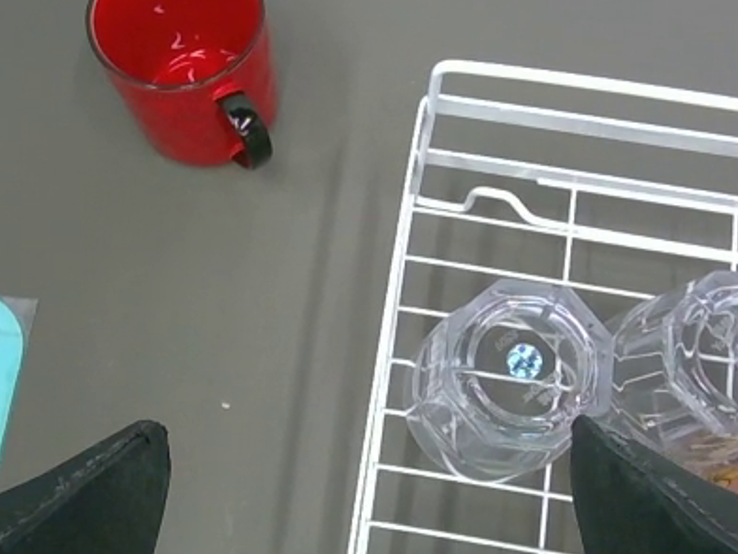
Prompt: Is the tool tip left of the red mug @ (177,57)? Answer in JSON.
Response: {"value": false}

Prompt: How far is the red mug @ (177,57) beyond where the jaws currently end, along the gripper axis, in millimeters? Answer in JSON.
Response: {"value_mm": 328}

